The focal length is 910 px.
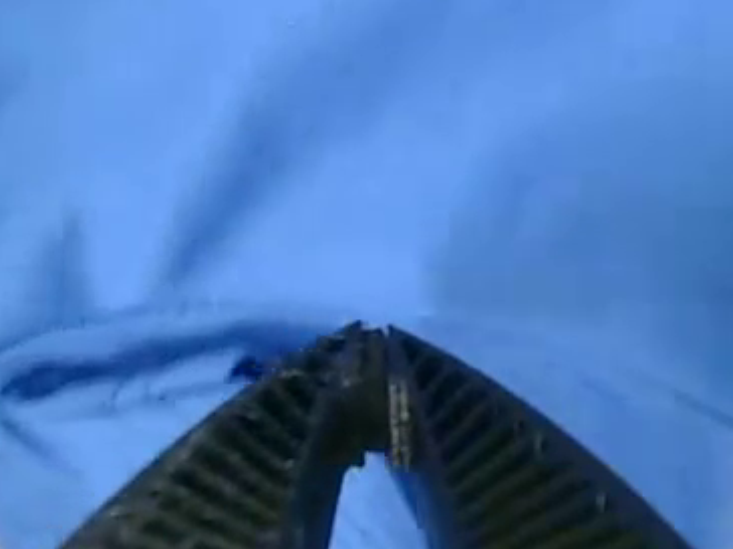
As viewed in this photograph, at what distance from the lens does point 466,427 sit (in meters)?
0.108

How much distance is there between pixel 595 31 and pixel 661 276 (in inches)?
1.50

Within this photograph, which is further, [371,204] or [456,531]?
[371,204]

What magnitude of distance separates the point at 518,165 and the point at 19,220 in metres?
0.077

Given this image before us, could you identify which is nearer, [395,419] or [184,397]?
[395,419]

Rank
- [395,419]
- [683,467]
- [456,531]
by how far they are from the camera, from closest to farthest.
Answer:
1. [456,531]
2. [395,419]
3. [683,467]

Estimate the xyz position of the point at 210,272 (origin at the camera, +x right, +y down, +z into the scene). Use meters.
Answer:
(-0.024, 0.000, 0.144)

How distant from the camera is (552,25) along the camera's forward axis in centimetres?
12.7

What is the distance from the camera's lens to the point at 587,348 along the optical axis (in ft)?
0.462

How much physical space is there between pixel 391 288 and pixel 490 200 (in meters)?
0.021

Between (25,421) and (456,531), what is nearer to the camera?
(456,531)

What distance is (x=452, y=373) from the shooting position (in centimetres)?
11.7

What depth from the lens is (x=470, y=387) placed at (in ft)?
0.376

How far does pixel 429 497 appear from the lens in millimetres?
101

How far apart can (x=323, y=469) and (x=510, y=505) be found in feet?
0.081

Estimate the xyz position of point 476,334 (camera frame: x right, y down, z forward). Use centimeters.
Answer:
(1.7, 0.9, 14.2)

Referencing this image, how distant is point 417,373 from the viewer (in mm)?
120

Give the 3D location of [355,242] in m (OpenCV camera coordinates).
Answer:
(-0.002, -0.005, 0.141)

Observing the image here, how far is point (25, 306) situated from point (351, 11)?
0.069 m

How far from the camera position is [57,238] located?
0.146 meters

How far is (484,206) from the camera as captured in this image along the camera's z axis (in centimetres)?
13.6

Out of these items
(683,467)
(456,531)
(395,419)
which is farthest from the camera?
(683,467)

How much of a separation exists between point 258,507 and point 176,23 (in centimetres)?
7.2
